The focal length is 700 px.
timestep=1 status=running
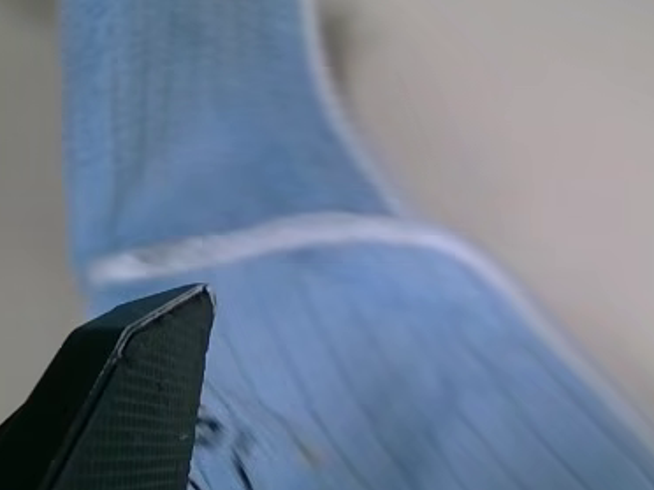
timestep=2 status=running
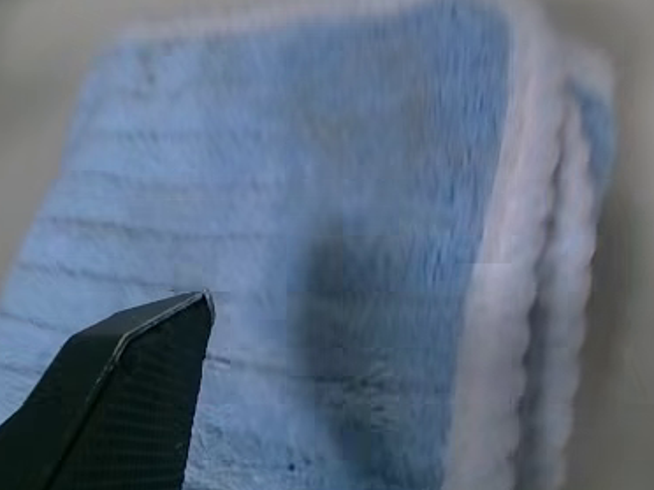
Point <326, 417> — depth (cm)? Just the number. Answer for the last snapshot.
11.1
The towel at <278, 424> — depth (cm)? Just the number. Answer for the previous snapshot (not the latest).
18.8
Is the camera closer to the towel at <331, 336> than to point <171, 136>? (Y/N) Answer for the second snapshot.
Y.
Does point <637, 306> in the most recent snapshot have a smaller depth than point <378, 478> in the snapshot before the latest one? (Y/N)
Y.
